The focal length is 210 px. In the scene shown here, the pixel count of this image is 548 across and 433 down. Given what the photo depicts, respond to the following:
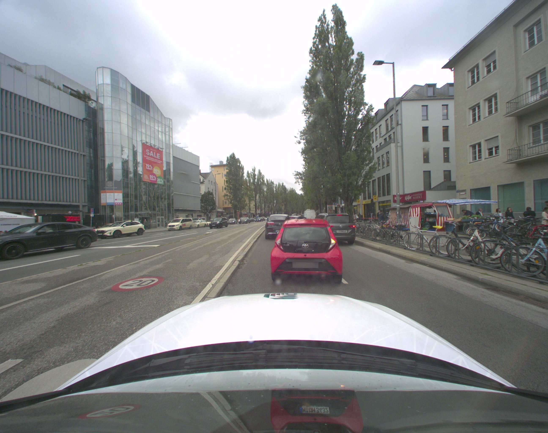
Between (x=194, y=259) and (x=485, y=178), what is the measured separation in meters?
27.0

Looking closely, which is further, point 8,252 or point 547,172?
point 547,172

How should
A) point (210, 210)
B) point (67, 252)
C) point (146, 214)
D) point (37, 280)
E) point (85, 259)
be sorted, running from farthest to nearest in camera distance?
point (210, 210) > point (146, 214) > point (67, 252) > point (85, 259) > point (37, 280)

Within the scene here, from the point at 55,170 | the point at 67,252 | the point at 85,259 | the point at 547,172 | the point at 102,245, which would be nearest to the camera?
the point at 85,259

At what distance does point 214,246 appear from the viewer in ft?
31.6

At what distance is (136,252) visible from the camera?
906cm

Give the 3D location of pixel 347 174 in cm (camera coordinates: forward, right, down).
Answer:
(2646, 895, -521)

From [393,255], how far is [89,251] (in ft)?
47.6

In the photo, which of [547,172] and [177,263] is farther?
[547,172]

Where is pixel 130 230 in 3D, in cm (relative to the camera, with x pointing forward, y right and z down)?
(2127, -1527, 155)

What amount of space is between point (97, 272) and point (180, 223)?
27172 mm

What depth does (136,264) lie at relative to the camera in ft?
21.4

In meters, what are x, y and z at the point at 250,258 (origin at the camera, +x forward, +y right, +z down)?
(7.59, -1.01, 1.56)

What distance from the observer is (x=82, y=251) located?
10801mm

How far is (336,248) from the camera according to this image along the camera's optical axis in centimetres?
956

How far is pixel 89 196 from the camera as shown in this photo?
33.4m

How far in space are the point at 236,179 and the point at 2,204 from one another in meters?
56.4

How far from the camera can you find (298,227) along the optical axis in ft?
17.8

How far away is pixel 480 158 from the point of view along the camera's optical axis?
2244 centimetres

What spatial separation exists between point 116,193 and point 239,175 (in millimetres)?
45673

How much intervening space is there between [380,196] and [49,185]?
166 feet

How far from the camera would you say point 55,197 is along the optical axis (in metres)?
28.9
